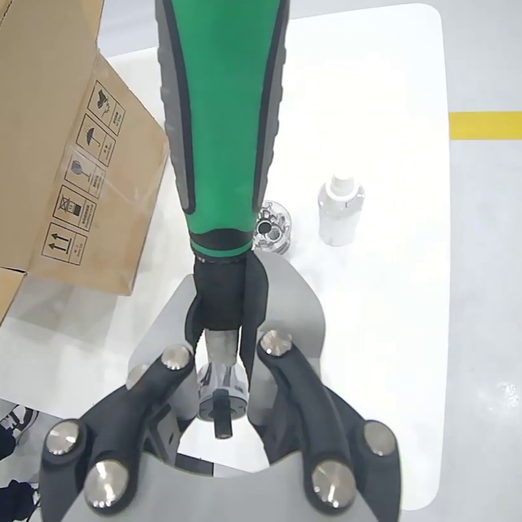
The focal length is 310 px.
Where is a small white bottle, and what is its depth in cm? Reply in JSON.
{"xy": [341, 198], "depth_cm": 25.0}
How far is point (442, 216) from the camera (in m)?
0.323
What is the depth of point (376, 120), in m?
0.365
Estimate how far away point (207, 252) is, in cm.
9.9
